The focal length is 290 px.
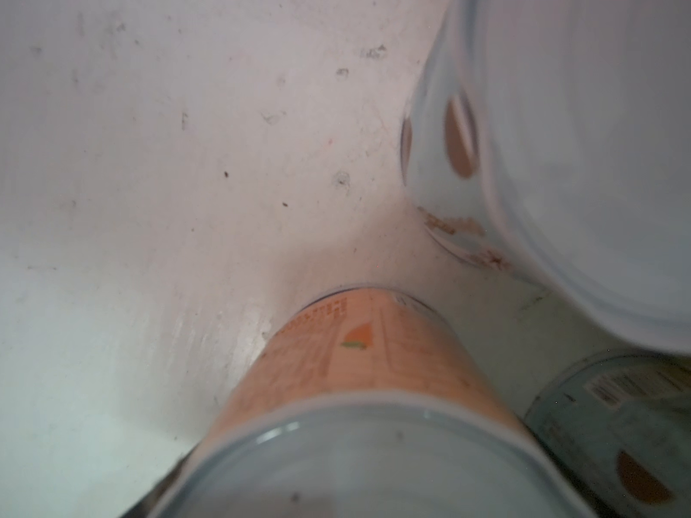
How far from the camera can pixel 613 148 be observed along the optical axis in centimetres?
3.4

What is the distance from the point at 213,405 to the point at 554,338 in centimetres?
12.4

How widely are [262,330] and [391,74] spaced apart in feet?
0.295

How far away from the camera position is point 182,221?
0.101 m

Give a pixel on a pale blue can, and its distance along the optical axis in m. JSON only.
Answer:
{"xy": [578, 179], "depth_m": 0.035}

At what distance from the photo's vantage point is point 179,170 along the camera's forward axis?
0.325 ft

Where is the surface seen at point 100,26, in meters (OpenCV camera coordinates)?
(-0.076, -0.067, 0.095)

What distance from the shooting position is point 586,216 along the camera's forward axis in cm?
3.6

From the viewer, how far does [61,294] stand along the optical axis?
0.352 feet

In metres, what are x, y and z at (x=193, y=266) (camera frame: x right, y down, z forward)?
(-0.051, 0.002, 0.103)

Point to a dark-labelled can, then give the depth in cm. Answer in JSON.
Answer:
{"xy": [667, 426], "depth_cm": 7.2}

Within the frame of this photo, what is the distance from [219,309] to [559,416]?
4.70 inches

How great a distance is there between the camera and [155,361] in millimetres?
108

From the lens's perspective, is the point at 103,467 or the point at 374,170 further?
the point at 103,467

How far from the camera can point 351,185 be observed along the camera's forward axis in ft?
0.314

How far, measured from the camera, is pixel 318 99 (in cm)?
9.3

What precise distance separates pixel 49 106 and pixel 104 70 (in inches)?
0.83

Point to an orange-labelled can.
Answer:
[376, 372]
